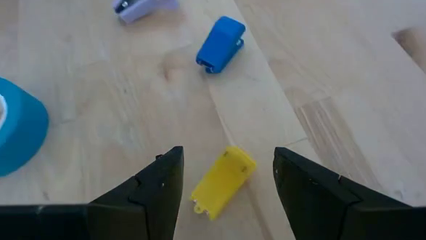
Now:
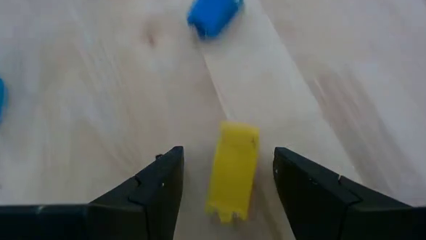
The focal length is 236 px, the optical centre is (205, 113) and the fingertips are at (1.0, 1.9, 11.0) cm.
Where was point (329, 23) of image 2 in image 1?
[314, 58]
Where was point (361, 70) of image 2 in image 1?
[340, 99]
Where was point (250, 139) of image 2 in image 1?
[243, 168]
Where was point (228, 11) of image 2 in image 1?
[231, 51]
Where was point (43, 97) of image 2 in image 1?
[79, 124]
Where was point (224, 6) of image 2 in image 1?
[227, 48]
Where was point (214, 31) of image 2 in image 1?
[218, 68]
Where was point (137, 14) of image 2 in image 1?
[155, 52]
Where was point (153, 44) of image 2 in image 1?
[168, 78]
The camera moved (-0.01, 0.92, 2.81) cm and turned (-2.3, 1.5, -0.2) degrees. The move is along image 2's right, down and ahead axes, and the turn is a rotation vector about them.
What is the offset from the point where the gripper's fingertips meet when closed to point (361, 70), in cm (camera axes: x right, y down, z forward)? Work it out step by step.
Match in image 1: (340, 99)
Lens distortion: small
Corrected for the turn = (340, 99) rotated by (2.3, -1.5, 0.2) degrees = (332, 90)
Parallax in x = 332 − 361 = -29 px
Pixels from centre = 332 − 205 = 127 px
Depth = (focal length × move right − pixels from centre × move ahead) / parallax = (236 × (-0.01) − 127 × 2.81) / (-29) = (-2.36 − 356.87) / (-29) = -359.23 / (-29) = 12.4 cm
Right of the camera = (x − centre x) × depth / focal length = (361 − 205) × 12.4 / 236 = 8.2 cm
Down from the camera = (y − centre y) × depth / focal length = (70 − 113) × 12.4 / 236 = -2.3 cm
From the fingertips = (right, down, depth) − fingertips = (8.2, -2.3, 12.4) − (1.0, 1.9, 11.0) = (7.2, -4.2, 1.4) cm
Would closing now pinch that exact spot? no
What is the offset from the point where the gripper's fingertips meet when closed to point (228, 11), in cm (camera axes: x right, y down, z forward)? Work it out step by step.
Match in image 1: (231, 51)
Lens distortion: small
Corrected for the turn = (231, 51) rotated by (2.3, -1.5, 0.2) degrees = (225, 41)
Parallax in y = 41 − 11 = 30 px
Pixels from centre = 41 − 113 = -72 px
Depth = (focal length × move down − pixels from centre × move ahead) / parallax = (236 × 0.92 − (-72) × 2.81) / 30 = (217.12 − (-202.32)) / 30 = 419.44 / 30 = 14.0 cm
Right of the camera = (x − centre x) × depth / focal length = (228 − 205) × 14.0 / 236 = 1.4 cm
Down from the camera = (y − centre y) × depth / focal length = (11 − 113) × 14.0 / 236 = -6.1 cm
From the fingertips = (right, down, depth) − fingertips = (1.4, -6.1, 14.0) − (1.0, 1.9, 11.0) = (0.4, -8.0, 3.0) cm
Would closing now pinch that exact spot? no
